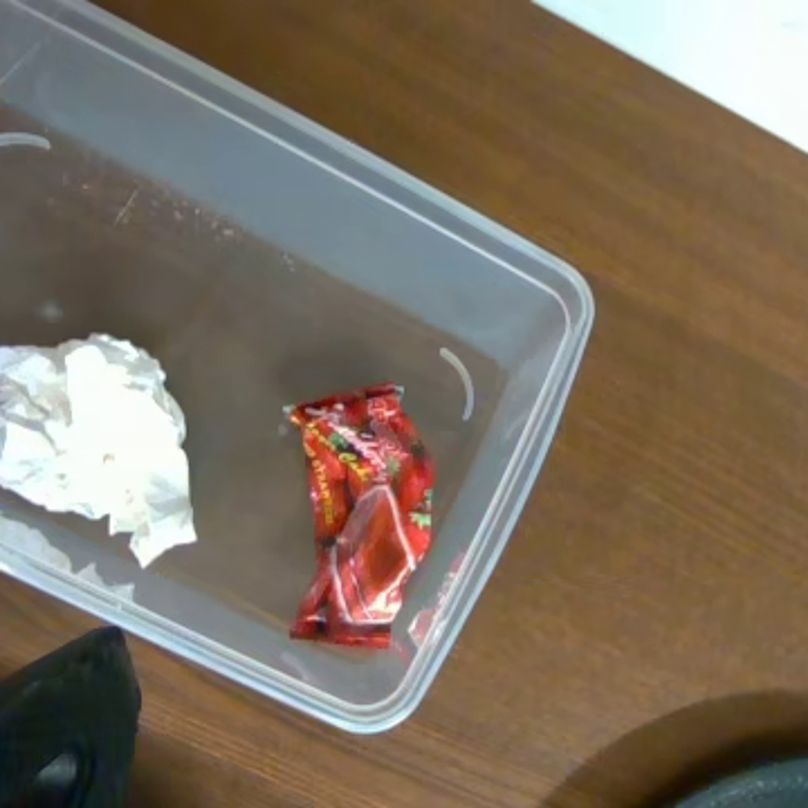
How much reach is still needed along the approach axis to get level with the tissue wad near [86, 416]? Tell me briefly. -> Roughly 181 mm ahead of the tips.
Left or right of the claw is the red wrapper near [371, 467]? Answer in a sentence. -> It's left for the red wrapper near [371, 467].
The tissue wad near [86, 416], left or right of the fingertips, and how much? Tell me briefly. -> Best guess: 160 mm left.
